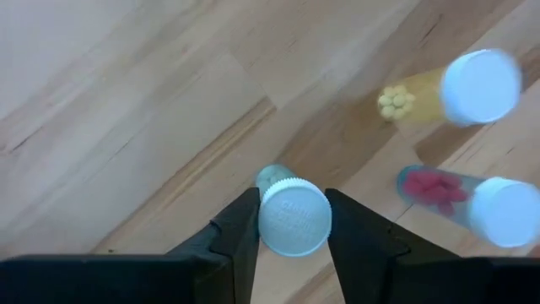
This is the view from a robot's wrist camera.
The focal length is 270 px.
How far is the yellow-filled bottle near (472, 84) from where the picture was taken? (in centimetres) 9.5
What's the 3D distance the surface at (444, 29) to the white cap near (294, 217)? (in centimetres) 15.1
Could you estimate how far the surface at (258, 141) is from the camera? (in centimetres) 15.2
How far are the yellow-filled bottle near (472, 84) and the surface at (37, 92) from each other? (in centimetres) 19.3
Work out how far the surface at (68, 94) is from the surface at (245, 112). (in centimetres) 9.0
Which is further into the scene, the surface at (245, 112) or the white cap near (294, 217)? surface at (245, 112)
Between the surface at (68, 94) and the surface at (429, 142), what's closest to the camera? surface at (68, 94)
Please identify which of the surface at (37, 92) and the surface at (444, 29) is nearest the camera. surface at (37, 92)
